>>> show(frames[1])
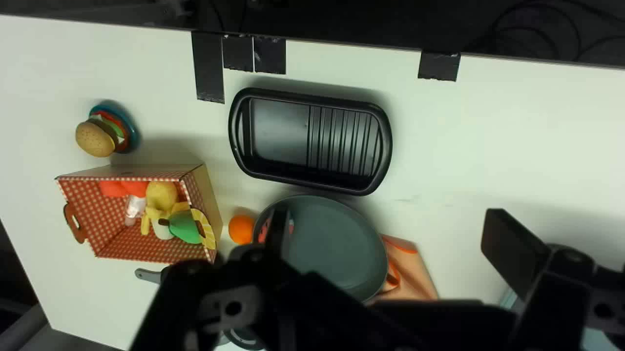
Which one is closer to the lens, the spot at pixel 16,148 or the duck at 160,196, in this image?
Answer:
the duck at 160,196
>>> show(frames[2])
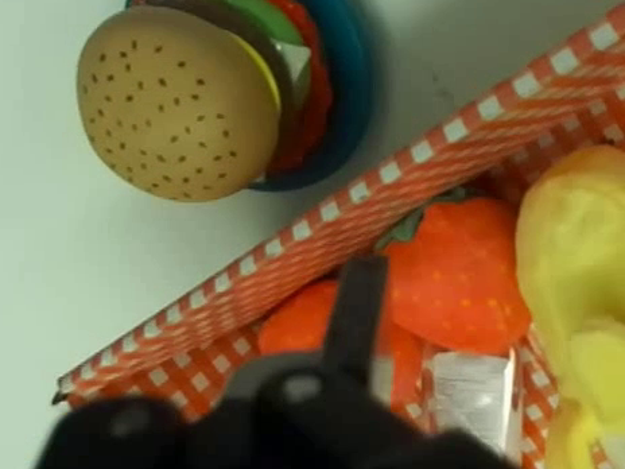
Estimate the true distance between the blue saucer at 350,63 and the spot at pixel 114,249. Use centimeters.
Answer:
15.2cm
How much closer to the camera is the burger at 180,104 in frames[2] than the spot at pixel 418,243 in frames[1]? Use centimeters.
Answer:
31.9cm
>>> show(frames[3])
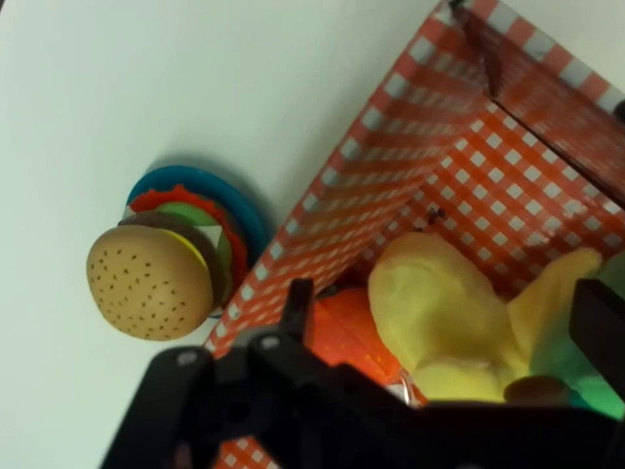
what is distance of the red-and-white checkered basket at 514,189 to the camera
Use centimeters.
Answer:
20.1cm
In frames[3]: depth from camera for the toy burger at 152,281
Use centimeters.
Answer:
22.9cm
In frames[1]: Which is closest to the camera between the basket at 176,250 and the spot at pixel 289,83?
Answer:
the spot at pixel 289,83
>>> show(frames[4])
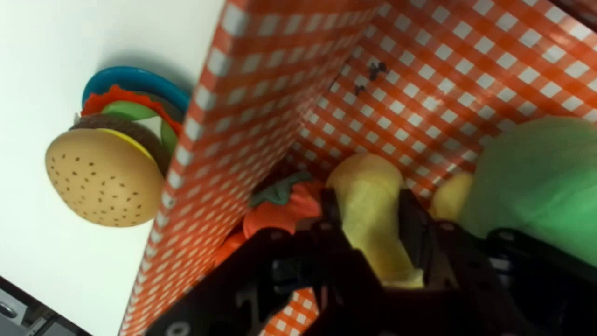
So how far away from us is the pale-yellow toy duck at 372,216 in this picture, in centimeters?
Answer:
15.4cm
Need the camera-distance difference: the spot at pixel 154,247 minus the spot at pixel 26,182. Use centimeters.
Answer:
-19.0cm
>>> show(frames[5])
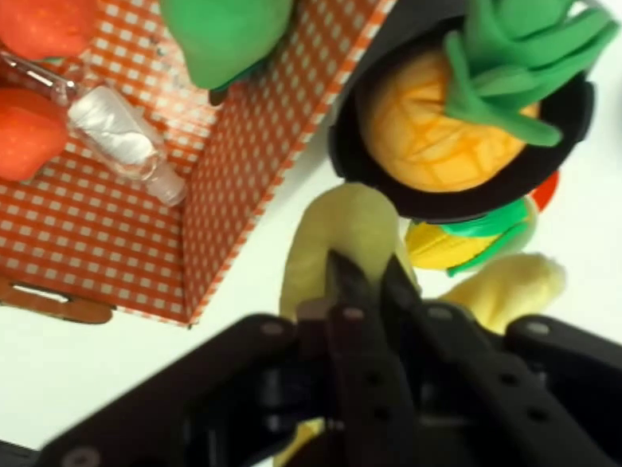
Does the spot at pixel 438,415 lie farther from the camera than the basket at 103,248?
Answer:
nope
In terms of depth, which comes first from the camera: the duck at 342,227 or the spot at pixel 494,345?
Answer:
the spot at pixel 494,345
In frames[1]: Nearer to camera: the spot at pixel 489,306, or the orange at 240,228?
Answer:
the spot at pixel 489,306
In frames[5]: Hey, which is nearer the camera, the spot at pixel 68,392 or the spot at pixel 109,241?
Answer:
the spot at pixel 109,241
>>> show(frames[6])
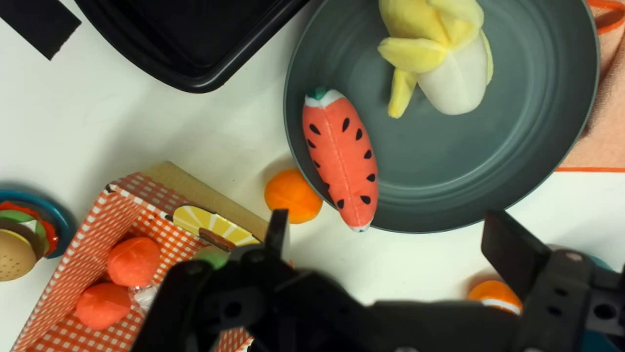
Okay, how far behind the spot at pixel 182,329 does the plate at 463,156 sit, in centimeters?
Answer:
25.7cm
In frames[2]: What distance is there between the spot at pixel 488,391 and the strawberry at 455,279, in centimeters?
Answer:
6.9cm
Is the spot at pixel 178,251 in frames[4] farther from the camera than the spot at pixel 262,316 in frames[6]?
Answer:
yep
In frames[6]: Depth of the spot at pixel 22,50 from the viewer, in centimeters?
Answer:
31.2cm
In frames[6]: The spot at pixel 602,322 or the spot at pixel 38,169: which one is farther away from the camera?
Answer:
the spot at pixel 38,169
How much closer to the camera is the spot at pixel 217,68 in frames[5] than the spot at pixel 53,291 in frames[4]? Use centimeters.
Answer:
18.4cm
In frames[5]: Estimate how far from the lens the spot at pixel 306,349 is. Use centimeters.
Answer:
12.4cm
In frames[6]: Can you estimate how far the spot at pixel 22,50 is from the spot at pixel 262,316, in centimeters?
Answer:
34.4cm
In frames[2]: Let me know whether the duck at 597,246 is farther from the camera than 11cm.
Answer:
yep
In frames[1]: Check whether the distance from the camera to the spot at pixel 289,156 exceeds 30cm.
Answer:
yep
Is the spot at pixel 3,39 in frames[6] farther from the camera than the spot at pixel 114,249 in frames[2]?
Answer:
nope
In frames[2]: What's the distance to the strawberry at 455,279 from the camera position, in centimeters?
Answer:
30.0cm
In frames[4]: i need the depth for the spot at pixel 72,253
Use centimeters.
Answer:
37.4cm
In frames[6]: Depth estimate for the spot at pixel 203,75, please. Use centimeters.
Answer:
29.3cm
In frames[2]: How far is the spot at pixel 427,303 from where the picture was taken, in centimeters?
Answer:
30.8cm
